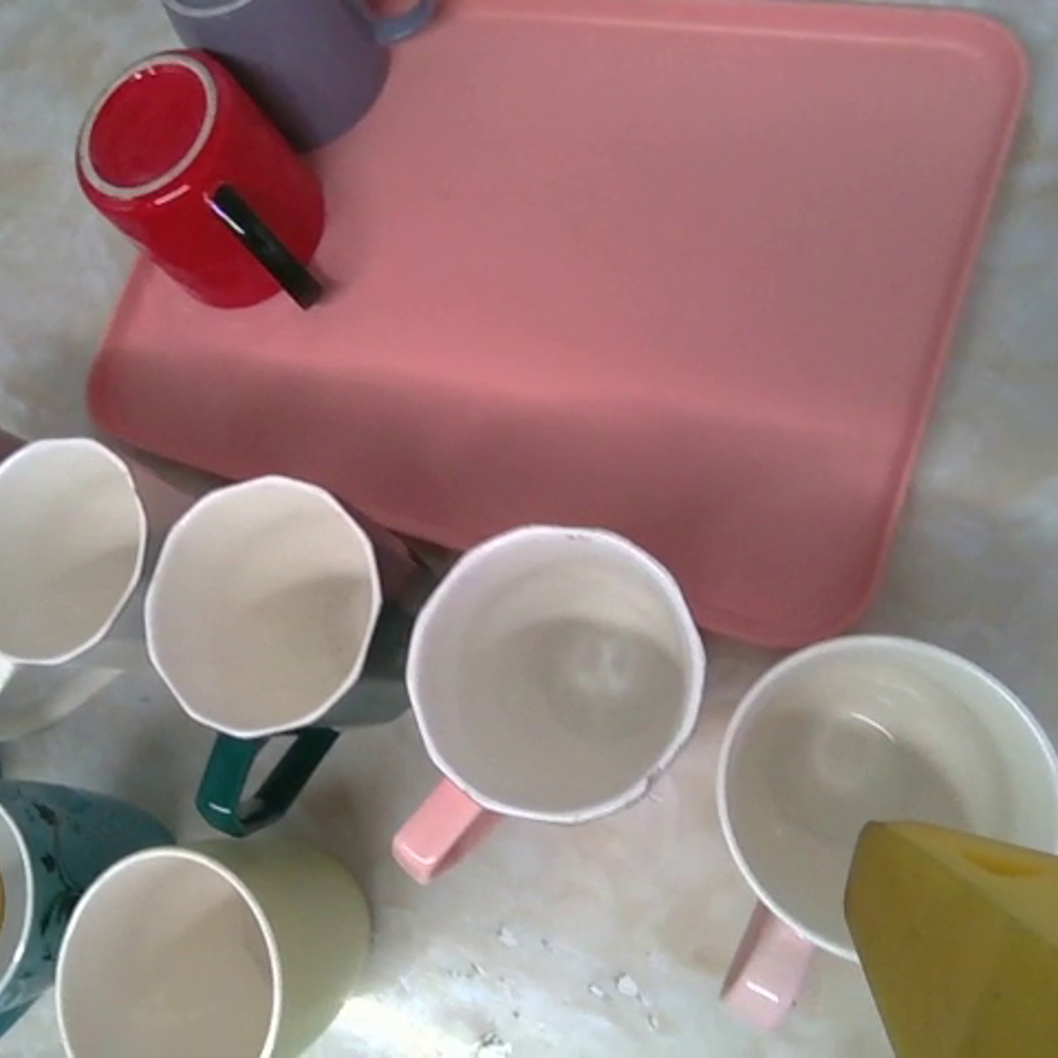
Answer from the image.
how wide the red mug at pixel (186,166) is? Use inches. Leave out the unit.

3.1

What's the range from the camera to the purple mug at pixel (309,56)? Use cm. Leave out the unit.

39.6

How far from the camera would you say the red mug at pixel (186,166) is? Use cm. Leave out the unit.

35.6

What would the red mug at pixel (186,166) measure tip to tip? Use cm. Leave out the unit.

12.7

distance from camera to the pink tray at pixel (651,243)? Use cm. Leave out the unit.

37.5

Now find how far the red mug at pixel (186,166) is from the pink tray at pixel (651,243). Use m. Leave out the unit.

0.200

